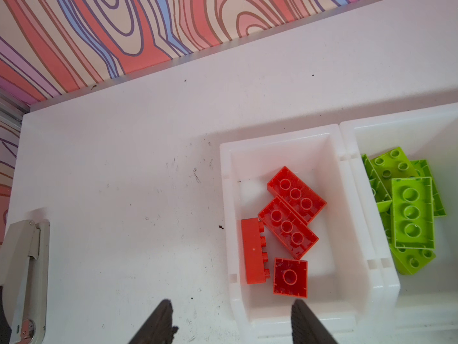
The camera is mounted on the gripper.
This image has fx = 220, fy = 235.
Tapping the small open-topped white plastic bin located at (x=344, y=268) on its left edge sends it which way, away from the centre or toward the centre of the image?
away from the centre
To slide the lime green lego located at (x=383, y=191) horizontally in the image until it touches the red rectangular plastic brick located at (x=286, y=186), which way does the lime green lego located at (x=383, y=191) move, right or left?
left
